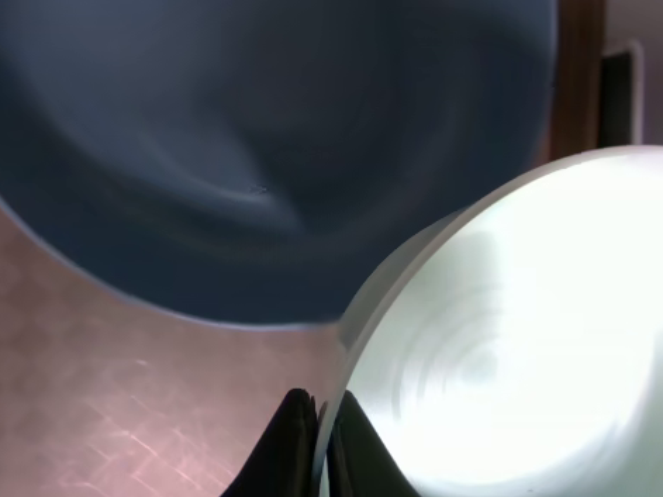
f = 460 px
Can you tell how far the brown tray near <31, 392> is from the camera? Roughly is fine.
7 inches
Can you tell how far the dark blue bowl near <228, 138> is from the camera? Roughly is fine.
7 inches
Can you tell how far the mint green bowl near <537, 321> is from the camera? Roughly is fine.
5 inches
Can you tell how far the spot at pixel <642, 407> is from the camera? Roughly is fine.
5 inches
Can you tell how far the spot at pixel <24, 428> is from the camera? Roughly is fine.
7 inches
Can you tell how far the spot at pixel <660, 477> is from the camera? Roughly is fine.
5 inches
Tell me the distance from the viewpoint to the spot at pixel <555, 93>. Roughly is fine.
9 inches
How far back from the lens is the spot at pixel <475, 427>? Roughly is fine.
5 inches
